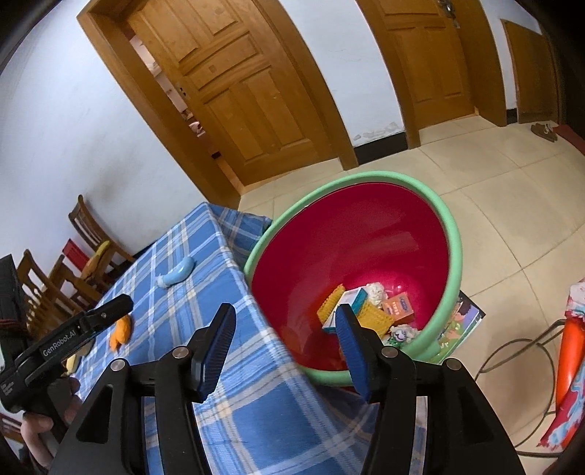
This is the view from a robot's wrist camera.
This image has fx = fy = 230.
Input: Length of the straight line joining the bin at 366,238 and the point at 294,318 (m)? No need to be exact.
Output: 0.17 meters.
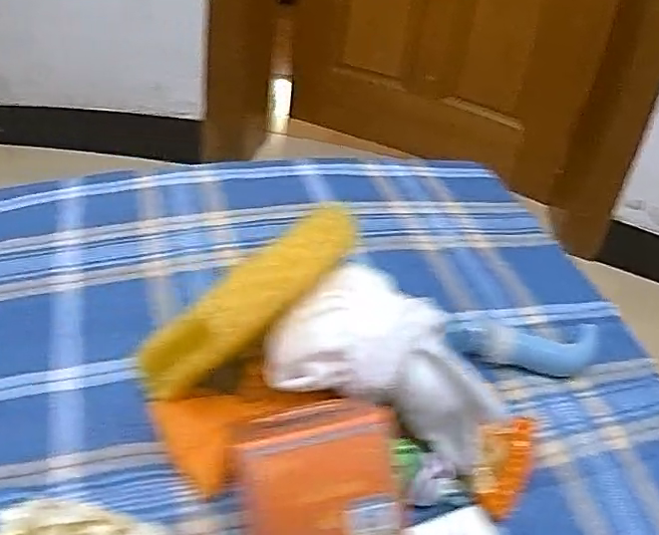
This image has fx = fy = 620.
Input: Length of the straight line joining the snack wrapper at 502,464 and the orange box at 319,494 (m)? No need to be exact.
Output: 0.10 meters.
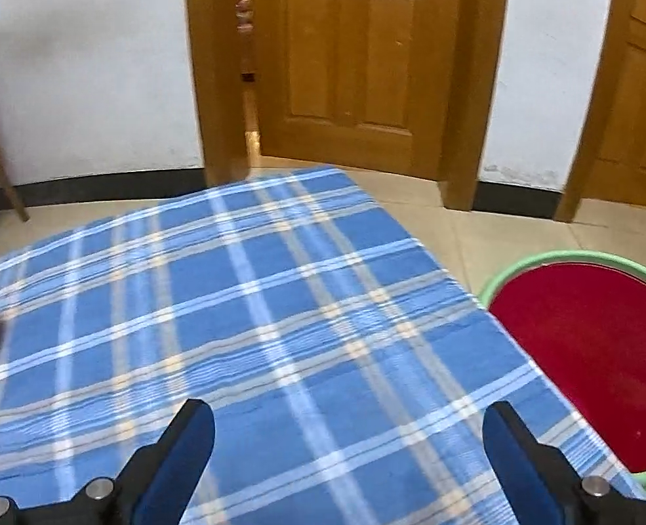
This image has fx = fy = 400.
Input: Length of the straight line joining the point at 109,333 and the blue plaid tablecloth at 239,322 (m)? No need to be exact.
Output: 0.10 meters.
